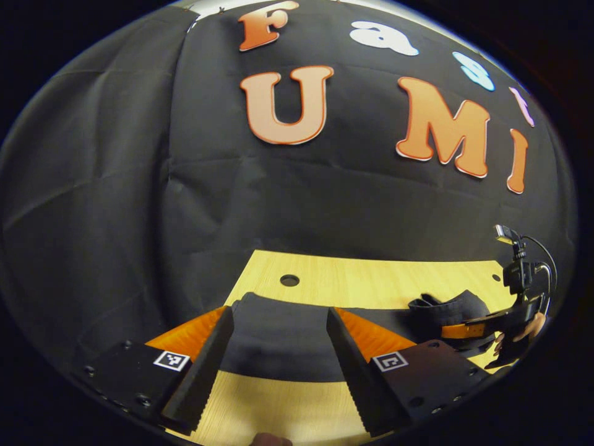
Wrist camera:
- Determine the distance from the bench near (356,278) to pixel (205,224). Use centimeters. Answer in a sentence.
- distance from the bench near (356,278) to pixel (205,224) is roughly 58.2 cm
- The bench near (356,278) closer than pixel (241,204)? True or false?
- true
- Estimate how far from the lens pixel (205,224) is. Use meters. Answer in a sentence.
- Pixel (205,224) lies at roughly 0.704 m from the camera.
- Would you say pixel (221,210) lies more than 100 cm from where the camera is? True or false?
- false
